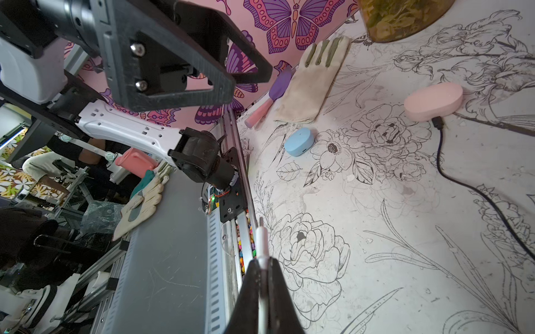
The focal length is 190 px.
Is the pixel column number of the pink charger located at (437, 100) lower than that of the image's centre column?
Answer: No.
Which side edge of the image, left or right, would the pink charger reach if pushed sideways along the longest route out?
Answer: Left.
